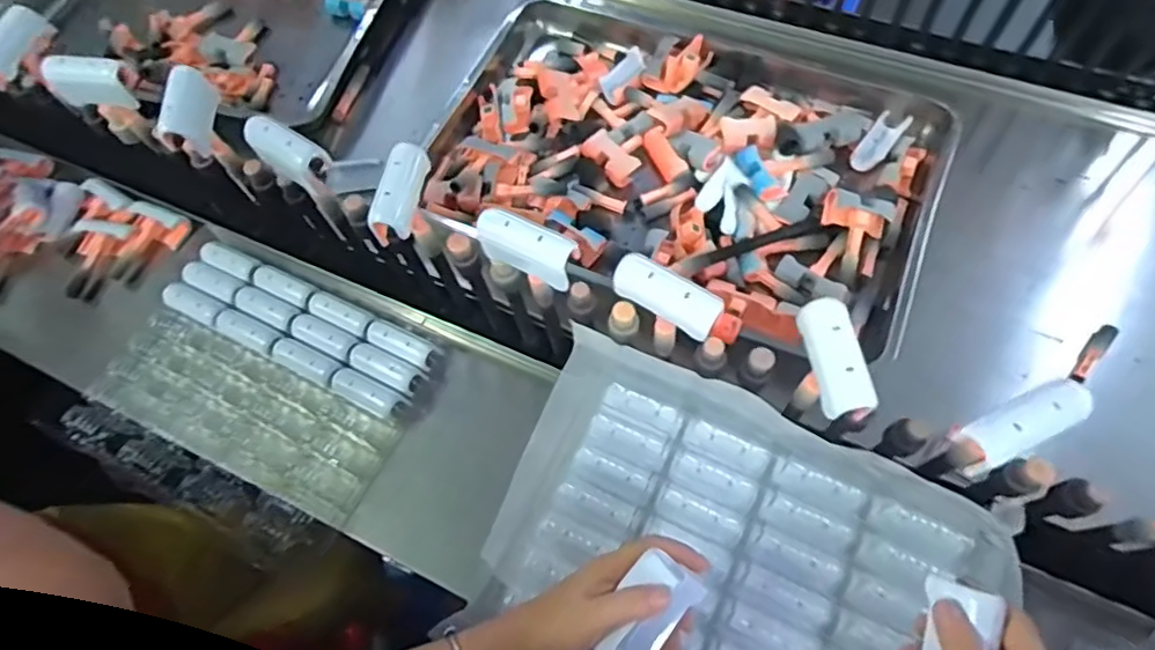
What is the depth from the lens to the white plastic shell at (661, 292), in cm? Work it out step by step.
Edges: (617, 265), (715, 322)
Physical span across the line of sight ≈ 7.8 cm
Span in pixels = sqrt((715 - 617)^2 + (322 - 265)^2) = 113 px
Focal length ≈ 650 px
Distance from the camera = focal length * physical span / span in pixels = 650 * 7.8 / 113 = 44.9 cm
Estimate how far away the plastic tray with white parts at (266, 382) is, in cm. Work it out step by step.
Edges: (168, 283), (418, 417)
Physical span across the line of sight ≈ 30.2 cm
Span in pixels = sqrt((418 - 168)^2 + (417 - 283)^2) = 284 px
Distance from the camera = focal length * physical span / span in pixels = 650 * 30.2 / 284 = 69.1 cm
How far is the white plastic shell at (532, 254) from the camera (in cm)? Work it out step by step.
Edges: (475, 224), (566, 266)
Physical span across the line of sight ≈ 7.5 cm
Span in pixels = sqrt((566 - 475)^2 + (266 - 224)^2) = 100 px
Distance from the camera = focal length * physical span / span in pixels = 650 * 7.5 / 100 = 48.8 cm
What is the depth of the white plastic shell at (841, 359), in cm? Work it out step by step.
Edges: (818, 298), (852, 411)
Physical span across the line of sight ≈ 7.6 cm
Span in pixels = sqrt((852 - 818)^2 + (411 - 298)^2) = 118 px
Distance from the camera = focal length * physical span / span in pixels = 650 * 7.6 / 118 = 41.9 cm
